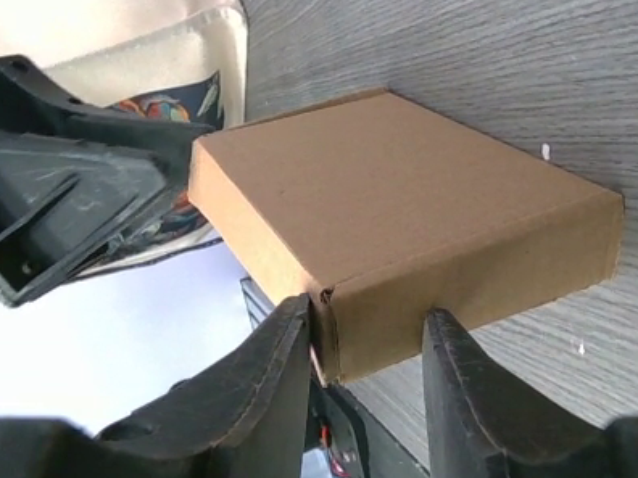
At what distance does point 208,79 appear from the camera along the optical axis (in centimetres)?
49.0

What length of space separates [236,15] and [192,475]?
439mm

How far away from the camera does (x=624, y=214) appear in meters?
0.155

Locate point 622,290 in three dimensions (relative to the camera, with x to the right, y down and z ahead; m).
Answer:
(0.082, 0.014, 0.163)

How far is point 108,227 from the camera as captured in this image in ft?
0.810

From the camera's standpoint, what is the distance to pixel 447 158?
0.625 feet

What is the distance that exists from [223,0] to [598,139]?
14.03 inches

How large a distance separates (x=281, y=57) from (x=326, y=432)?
0.297 meters

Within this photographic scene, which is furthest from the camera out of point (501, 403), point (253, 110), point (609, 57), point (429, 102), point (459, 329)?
point (253, 110)

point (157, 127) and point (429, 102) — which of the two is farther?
point (157, 127)

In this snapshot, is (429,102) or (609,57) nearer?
(609,57)

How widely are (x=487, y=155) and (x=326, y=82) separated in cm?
16.5

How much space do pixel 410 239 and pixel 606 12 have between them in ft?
0.233

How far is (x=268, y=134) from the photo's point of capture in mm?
230

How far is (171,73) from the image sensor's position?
1.552 feet

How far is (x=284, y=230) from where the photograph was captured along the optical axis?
161mm

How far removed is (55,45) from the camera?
1.464 ft

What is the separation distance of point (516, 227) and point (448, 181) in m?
0.032

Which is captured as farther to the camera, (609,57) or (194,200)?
(194,200)

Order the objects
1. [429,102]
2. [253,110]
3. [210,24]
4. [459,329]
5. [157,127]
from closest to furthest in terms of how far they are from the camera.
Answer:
[459,329] → [429,102] → [157,127] → [210,24] → [253,110]

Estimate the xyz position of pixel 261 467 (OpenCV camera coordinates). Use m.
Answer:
(-0.007, 0.027, 0.075)

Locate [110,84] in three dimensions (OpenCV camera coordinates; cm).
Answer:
(-14.7, -11.0, 46.4)

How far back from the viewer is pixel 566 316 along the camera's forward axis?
19.0 centimetres
